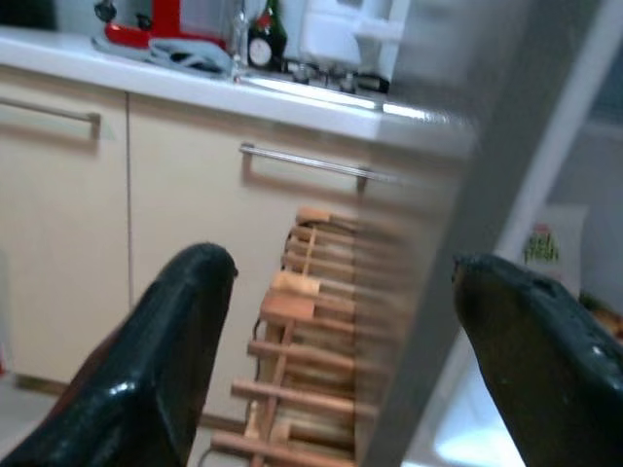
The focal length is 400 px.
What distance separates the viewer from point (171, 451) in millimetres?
64

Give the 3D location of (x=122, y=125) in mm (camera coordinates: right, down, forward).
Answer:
(-304, -166, 631)

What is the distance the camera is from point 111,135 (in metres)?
0.640

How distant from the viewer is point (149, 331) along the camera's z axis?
62 mm

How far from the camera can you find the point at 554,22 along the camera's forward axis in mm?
119

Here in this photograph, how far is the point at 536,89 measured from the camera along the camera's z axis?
0.419 ft

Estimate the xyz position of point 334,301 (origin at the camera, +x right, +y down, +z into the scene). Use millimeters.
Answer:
(25, 77, 409)

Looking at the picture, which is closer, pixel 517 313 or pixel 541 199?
pixel 517 313

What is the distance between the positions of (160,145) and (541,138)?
1.995 feet

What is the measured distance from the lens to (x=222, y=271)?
0.299ft

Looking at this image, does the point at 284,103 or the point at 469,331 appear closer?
the point at 469,331

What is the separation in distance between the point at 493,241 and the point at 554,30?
75mm

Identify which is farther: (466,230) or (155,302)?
(466,230)

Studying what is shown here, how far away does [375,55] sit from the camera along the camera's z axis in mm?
853

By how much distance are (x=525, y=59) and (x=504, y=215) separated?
0.055 m

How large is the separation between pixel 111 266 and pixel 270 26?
66.7cm

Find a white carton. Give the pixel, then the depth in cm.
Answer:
[550,255], 31.3 cm

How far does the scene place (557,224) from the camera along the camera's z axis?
311 mm
